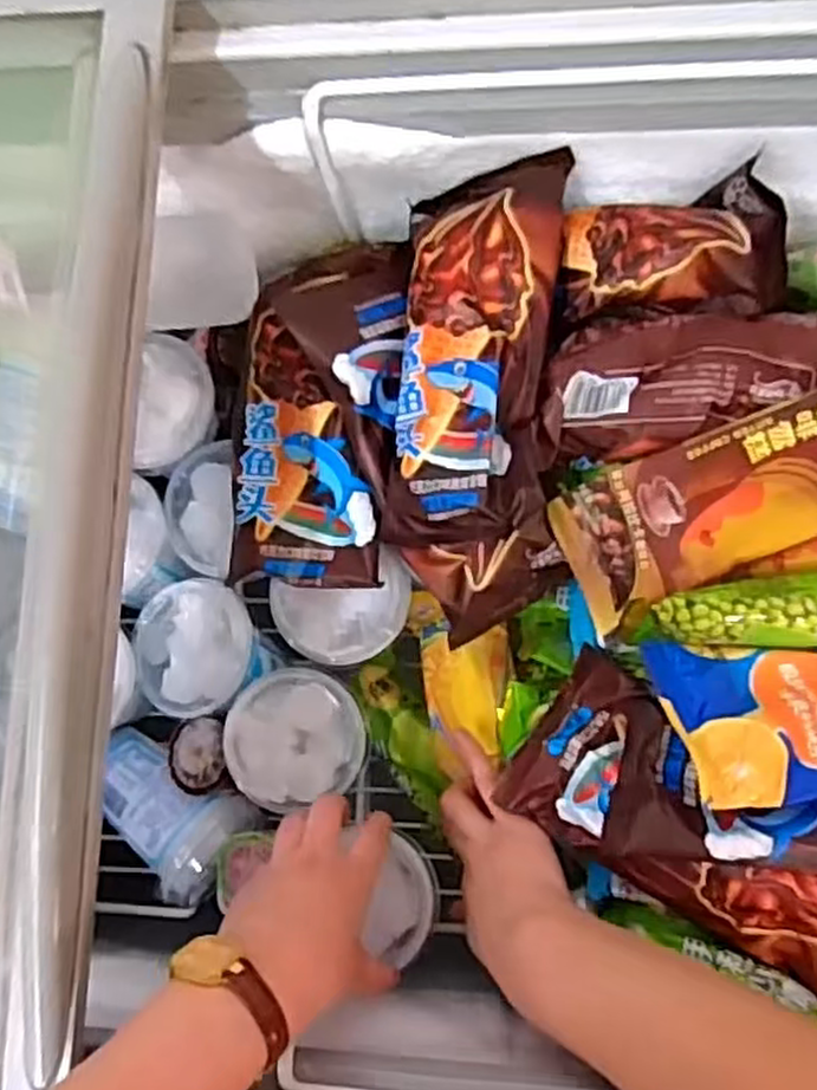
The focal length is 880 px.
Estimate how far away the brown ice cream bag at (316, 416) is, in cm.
52.5
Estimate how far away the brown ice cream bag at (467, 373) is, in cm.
48.1
